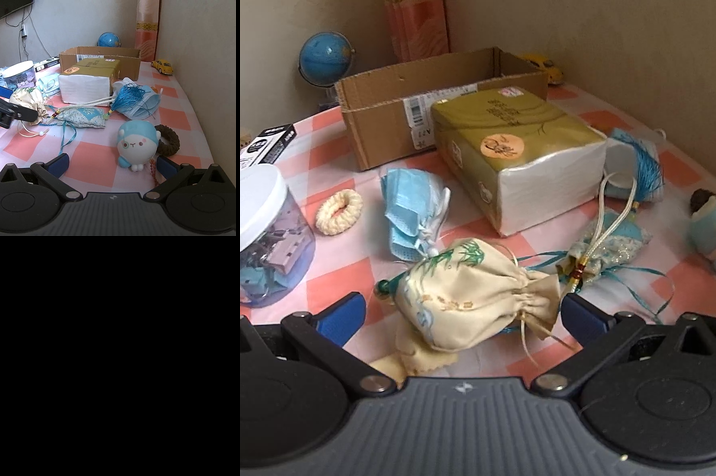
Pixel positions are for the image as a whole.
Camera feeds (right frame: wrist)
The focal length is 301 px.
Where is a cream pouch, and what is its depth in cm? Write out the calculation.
Position in the image: (476, 296)
Opposite edges: (397, 307), (557, 278)
Size in the image = sqrt((557 - 397)**2 + (307 - 278)**2) = 163 px
Real size ~ 8.0 cm
Distance = focal length * real size / size in the image = 301 * 8.0 / 163 = 14.8 cm
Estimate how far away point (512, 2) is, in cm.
47.6
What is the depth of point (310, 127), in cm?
40.8
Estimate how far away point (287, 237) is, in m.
0.191
